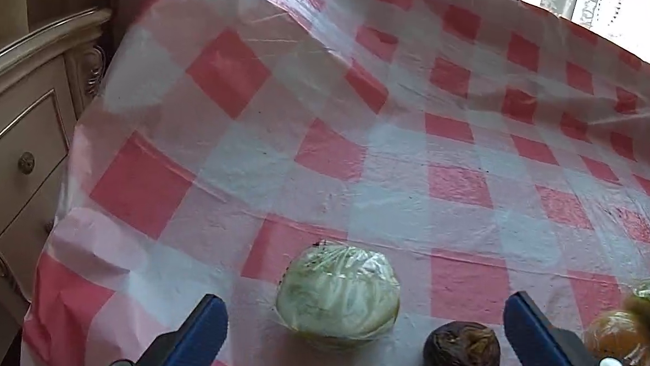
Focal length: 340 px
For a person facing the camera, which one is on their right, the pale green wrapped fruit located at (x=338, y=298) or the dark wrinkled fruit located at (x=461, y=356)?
the pale green wrapped fruit
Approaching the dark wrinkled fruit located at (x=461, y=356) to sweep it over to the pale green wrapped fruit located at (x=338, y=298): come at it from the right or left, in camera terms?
right
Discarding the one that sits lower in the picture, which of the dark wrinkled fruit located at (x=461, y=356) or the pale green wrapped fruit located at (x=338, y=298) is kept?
the pale green wrapped fruit
